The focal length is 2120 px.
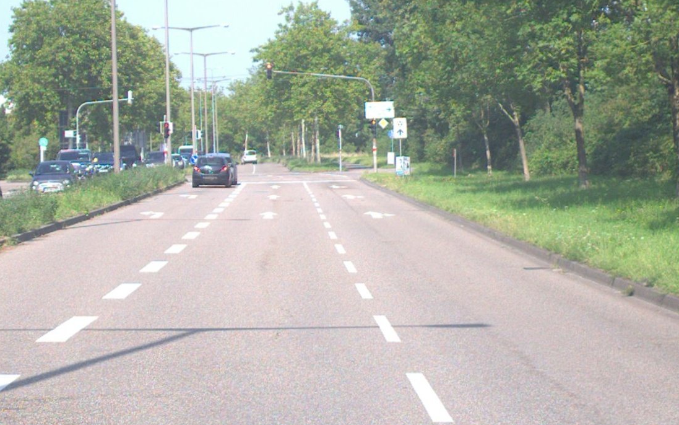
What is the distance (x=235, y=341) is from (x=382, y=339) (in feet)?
4.37

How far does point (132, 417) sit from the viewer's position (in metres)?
12.8

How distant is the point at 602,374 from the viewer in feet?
51.3

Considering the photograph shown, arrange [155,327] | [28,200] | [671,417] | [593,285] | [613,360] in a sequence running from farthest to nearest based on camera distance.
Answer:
[28,200] > [593,285] > [155,327] > [613,360] > [671,417]

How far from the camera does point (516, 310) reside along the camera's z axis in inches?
874

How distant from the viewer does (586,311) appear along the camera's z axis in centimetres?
2215

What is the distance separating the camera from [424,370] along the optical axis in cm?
1574

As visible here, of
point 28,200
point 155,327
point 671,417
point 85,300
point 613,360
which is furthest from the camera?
point 28,200

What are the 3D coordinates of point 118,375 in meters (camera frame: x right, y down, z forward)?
(-1.59, 1.16, 15.28)

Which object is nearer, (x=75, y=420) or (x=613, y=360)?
(x=75, y=420)

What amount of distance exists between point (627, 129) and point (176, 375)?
188ft

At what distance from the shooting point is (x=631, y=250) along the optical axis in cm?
2919

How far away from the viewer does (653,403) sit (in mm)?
13666

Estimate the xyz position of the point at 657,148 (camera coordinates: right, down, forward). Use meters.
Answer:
(9.70, -1.94, 64.65)

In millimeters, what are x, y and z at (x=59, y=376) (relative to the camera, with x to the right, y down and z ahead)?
(-2012, 1173, 15269)

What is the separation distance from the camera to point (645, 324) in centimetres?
1994

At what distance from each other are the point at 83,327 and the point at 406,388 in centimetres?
599

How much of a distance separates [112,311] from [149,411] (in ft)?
28.3

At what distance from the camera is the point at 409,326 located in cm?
2028

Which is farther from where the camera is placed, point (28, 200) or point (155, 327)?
point (28, 200)

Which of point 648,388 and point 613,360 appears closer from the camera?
point 648,388

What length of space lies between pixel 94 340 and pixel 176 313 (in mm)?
3478

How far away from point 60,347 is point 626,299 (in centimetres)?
867
